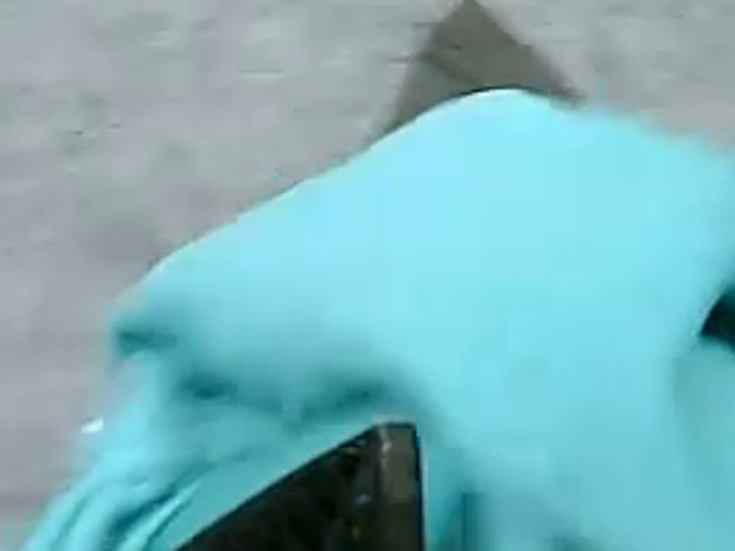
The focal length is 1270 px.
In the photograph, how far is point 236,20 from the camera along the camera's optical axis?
0.302 metres

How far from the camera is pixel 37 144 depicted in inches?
11.47

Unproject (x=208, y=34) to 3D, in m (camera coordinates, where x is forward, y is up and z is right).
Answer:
(0.300, 0.056, -0.037)

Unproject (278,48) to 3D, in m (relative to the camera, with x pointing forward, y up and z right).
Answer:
(0.301, 0.053, -0.021)

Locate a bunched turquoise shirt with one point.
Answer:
[535, 356]

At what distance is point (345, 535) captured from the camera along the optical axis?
117mm

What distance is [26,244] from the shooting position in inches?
11.31

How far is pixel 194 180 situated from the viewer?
0.293 meters

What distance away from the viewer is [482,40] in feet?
1.020

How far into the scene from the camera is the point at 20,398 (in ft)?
0.928

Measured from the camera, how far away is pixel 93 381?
28.4 cm
